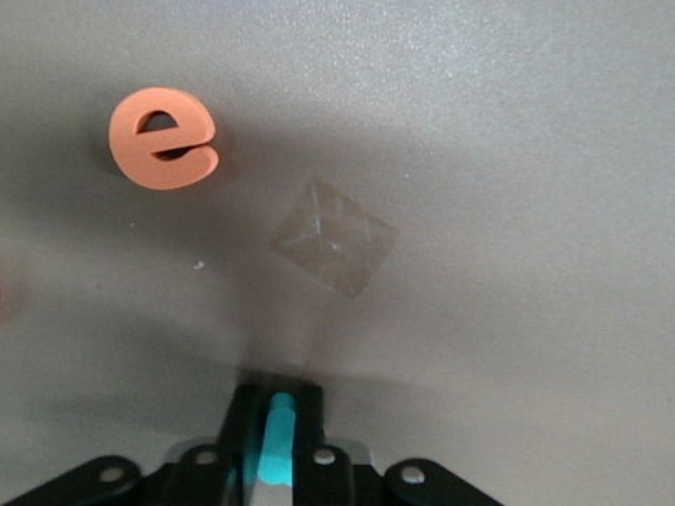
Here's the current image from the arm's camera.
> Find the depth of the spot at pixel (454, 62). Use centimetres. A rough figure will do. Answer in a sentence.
That's 14 cm.
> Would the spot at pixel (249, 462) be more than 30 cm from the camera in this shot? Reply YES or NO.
NO
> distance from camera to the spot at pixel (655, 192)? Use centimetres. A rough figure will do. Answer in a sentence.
The spot at pixel (655, 192) sits about 15 cm away.
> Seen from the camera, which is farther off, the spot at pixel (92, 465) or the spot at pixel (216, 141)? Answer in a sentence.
That would be the spot at pixel (216, 141).
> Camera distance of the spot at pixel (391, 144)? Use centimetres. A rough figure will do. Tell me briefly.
Roughly 14 cm.
